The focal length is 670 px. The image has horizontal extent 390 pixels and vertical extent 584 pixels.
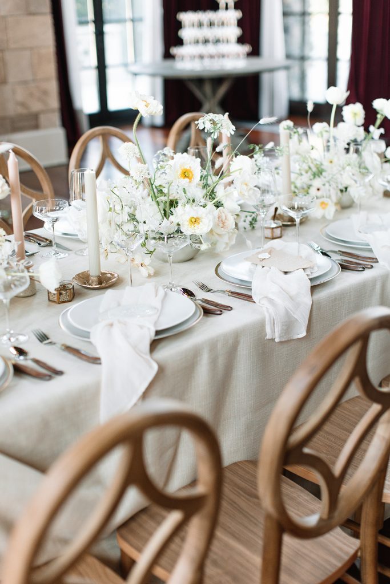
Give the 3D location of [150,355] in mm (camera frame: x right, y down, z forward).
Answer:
(-83, 118, 1253)

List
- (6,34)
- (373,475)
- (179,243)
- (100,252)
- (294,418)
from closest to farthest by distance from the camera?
1. (294,418)
2. (373,475)
3. (179,243)
4. (100,252)
5. (6,34)

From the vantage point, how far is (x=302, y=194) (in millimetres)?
1862

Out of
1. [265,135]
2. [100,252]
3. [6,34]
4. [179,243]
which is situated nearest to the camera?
[179,243]

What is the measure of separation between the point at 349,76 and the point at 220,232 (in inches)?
226

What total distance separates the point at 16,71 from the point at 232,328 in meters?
4.82

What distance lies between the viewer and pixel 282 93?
7766 mm

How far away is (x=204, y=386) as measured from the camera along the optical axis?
52.2 inches

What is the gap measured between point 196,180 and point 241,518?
802 mm

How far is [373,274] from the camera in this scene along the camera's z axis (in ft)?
5.37

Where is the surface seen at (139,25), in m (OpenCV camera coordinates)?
(-0.63, -3.02, 7.58)

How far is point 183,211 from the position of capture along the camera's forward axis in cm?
158

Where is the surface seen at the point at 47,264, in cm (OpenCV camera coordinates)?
(-29, -5, 133)

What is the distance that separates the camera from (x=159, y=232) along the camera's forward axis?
159 centimetres

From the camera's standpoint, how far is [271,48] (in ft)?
25.1

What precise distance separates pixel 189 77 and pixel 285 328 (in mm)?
4911

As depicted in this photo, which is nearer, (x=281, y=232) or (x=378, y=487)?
(x=378, y=487)

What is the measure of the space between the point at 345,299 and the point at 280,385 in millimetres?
271

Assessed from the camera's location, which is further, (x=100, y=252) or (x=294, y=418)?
(x=100, y=252)

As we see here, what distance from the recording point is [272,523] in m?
0.92

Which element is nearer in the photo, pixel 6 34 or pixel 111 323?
pixel 111 323

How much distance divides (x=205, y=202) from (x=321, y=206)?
21.4 inches

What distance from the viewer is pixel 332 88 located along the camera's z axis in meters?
2.16
